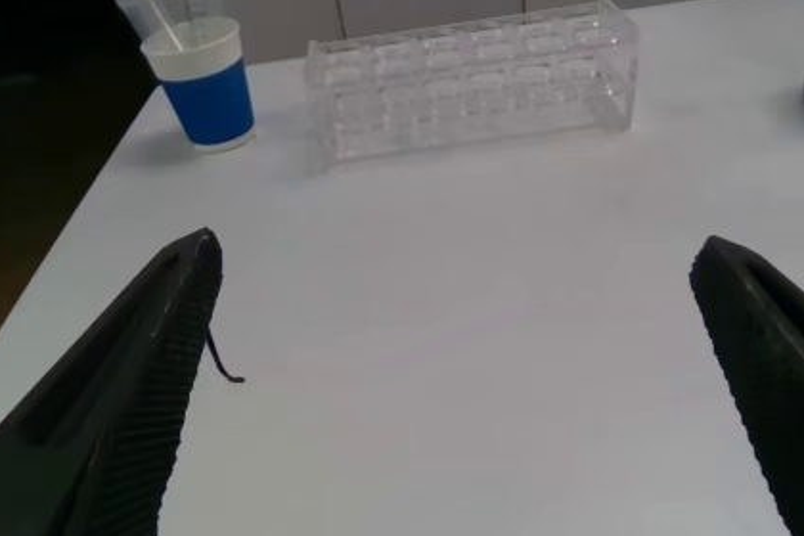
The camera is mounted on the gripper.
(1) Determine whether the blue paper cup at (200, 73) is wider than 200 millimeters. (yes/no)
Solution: No
